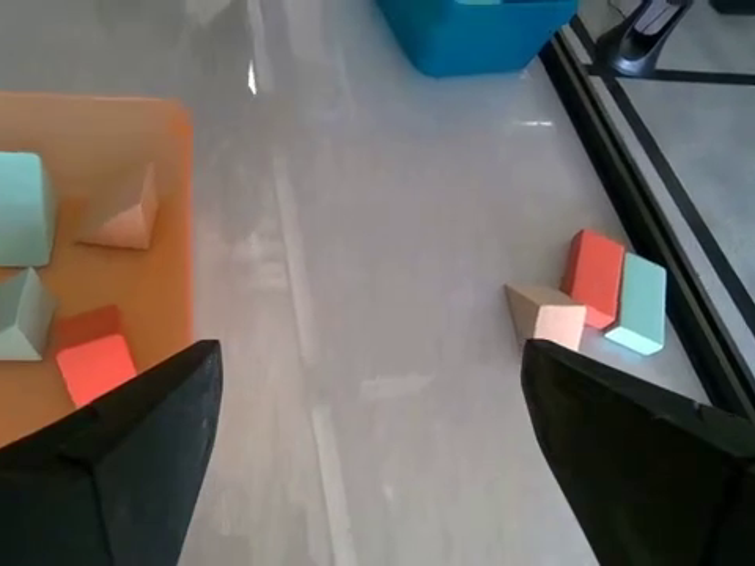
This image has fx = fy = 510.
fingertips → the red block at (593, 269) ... 26.8cm.
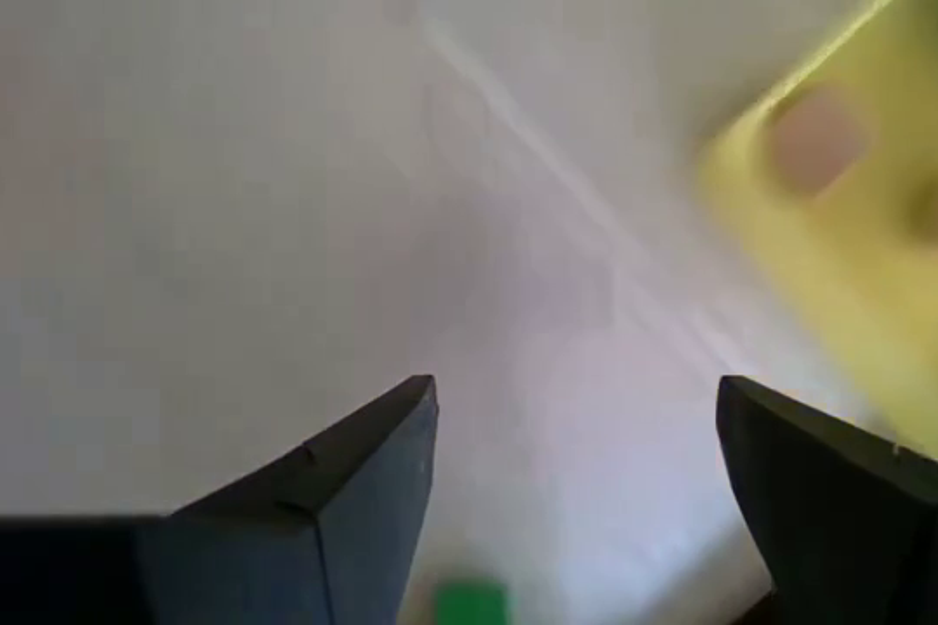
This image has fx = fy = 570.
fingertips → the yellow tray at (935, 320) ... 20.8cm.
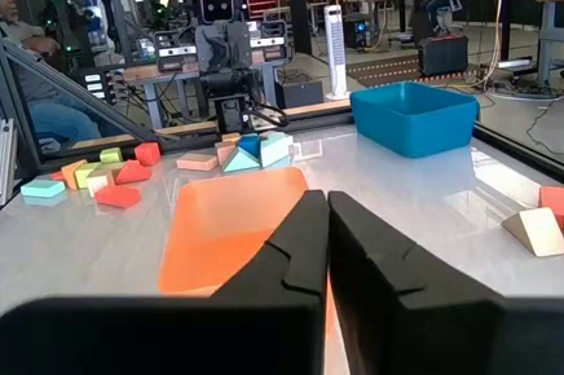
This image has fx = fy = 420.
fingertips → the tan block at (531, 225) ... 34.6cm.
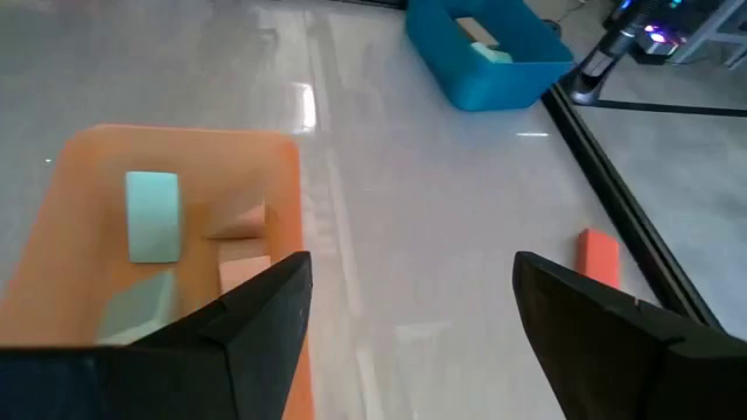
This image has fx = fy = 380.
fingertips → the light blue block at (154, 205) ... 19.6cm.
